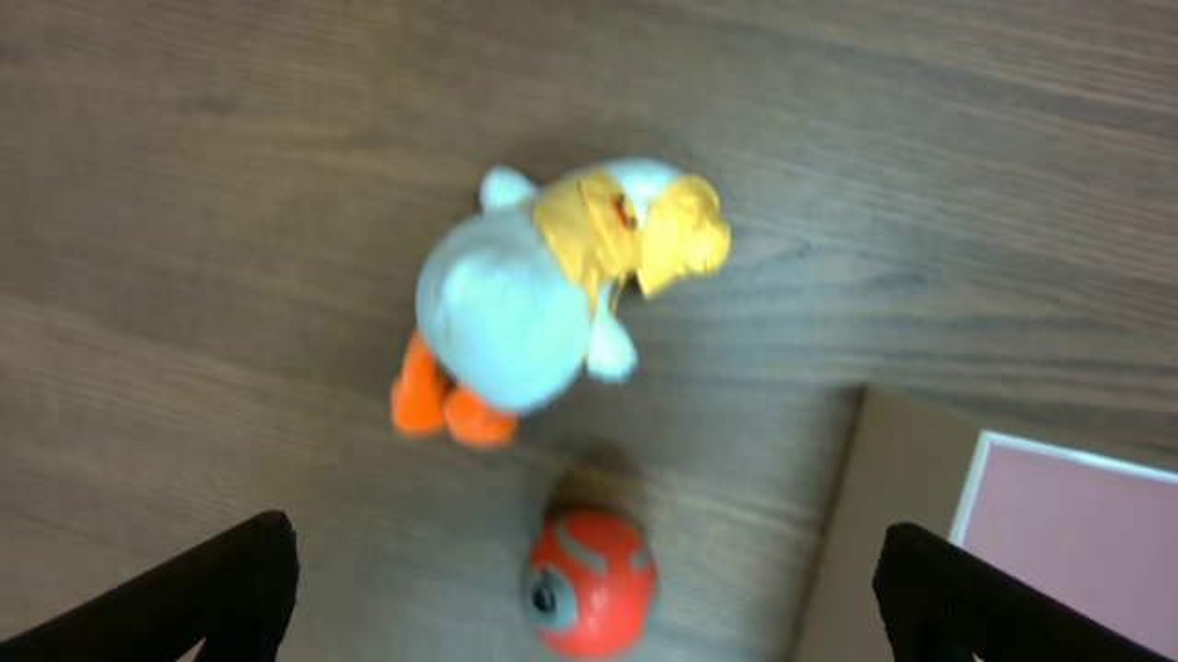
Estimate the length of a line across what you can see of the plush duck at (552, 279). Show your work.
True size ≈ 15.2 cm
Edges: (425, 432), (653, 161)
Size in the image = sqrt((653 - 425)^2 + (432 - 161)^2) = 354 px
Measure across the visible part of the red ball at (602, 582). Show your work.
True size ≈ 5.2 cm
Edges: (527, 582), (656, 582)
Size in the image = 656 - 527 = 129 px
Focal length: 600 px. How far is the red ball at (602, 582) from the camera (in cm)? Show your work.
Distance = focal length * true size / size in the image = 600 * 5.2 / 129 = 24.2 cm
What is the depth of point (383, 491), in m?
0.291
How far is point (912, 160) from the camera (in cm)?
26.6
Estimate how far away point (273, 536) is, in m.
0.088
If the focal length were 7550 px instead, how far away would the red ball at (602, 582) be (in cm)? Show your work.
Distance = focal length * true size / size in the image = 7550 * 5.2 / 129 = 304.3 cm
